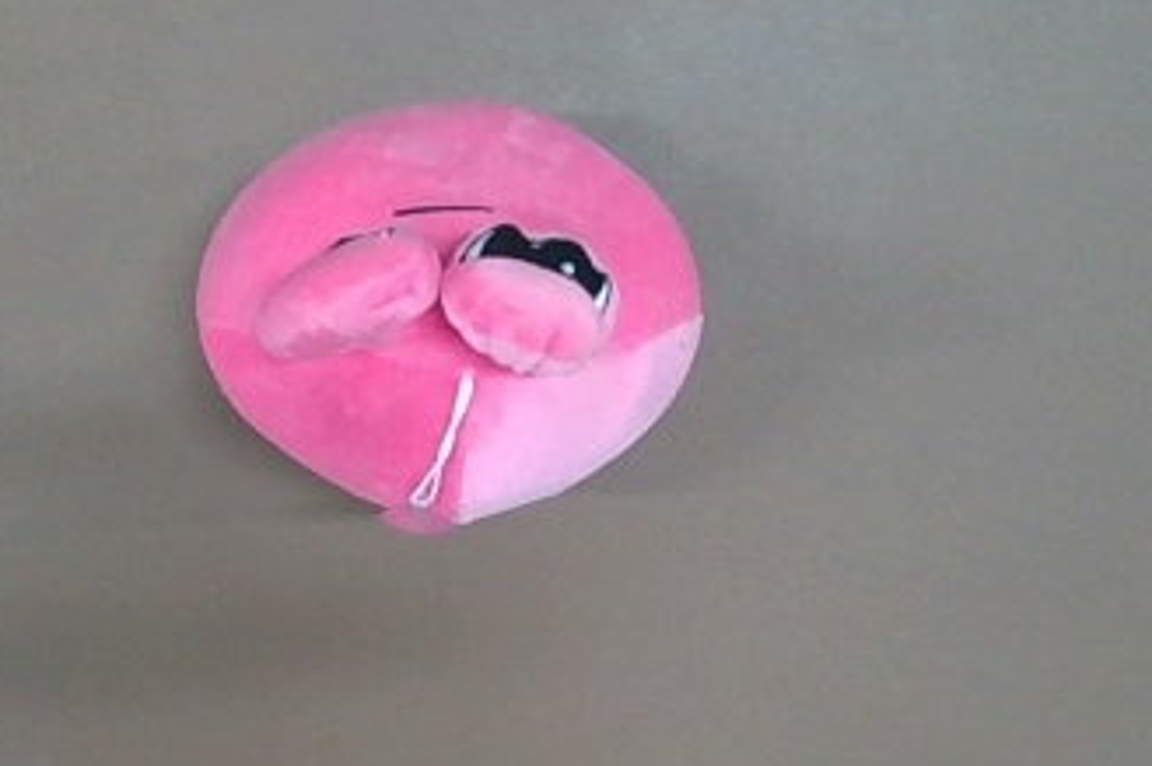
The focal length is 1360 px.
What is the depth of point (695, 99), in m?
0.573
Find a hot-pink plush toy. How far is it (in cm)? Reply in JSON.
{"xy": [449, 306], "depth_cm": 42.5}
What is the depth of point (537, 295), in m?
0.411
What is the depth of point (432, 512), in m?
0.495
